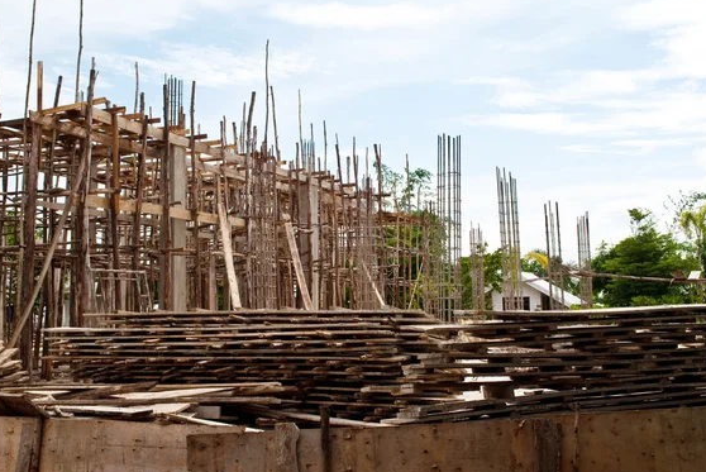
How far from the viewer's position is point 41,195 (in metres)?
15.1

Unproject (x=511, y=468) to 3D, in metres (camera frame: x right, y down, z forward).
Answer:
(1.70, 2.49, 9.41)

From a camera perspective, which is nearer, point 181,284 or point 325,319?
point 325,319

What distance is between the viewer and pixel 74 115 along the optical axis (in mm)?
14871

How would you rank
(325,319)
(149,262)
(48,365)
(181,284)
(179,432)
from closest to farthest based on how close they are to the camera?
(179,432) < (325,319) < (48,365) < (181,284) < (149,262)

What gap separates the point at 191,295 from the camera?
22529mm

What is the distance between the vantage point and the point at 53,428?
973 cm

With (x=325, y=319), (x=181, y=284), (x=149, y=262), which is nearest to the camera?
(x=325, y=319)

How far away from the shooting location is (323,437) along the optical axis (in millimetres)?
9088

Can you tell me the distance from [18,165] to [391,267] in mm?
12905

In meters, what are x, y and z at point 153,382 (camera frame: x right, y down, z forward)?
(-2.61, 1.92, 11.44)

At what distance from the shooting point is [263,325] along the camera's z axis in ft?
37.0

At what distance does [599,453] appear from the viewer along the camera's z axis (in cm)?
979

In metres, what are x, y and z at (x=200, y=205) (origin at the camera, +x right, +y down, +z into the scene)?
(-3.68, -0.73, 21.13)

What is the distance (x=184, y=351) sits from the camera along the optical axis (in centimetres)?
1164

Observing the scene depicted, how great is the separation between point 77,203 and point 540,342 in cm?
841

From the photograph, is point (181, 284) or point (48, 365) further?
point (181, 284)

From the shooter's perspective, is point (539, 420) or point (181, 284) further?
point (181, 284)

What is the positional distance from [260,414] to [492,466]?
302 centimetres

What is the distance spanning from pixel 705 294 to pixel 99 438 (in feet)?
63.6

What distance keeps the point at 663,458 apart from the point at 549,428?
1.51 meters

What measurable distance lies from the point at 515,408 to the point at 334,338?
92.0 inches

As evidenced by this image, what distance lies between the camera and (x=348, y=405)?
10.7m
